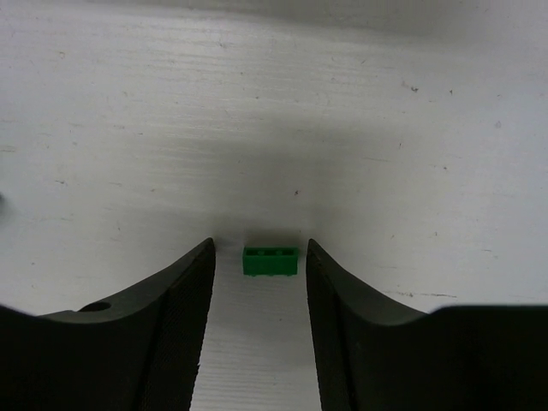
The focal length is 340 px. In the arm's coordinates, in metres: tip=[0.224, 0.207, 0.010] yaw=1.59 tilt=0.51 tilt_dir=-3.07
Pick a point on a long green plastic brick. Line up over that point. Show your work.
Long green plastic brick: at (261, 260)
Where the gripper would land: (260, 247)
Gap right in the picture ≈ 0.001 m
Gap up in the picture ≈ -0.003 m
Picture right, in the arm's axes = (cos(yaw), sin(yaw)) = (cos(1.59), sin(1.59)) = (-0.019, 1.000)
Picture up, in the arm's axes = (-sin(yaw), cos(yaw)) = (-1.000, -0.019)
Move = gap right × picture right + gap up × picture up = 0.001 × (-0.019, 1.000) + (-0.003) × (-1.000, -0.019) = (0.003, 0.001) m
New position = tip + move = (0.224, 0.207) + (0.003, 0.001) = (0.227, 0.208) m
Distance to move = √(0.003² + 0.001²) = 0.003 m
Lined up to begin with (within 0.02 m)? 0.003 < 0.02, so yes
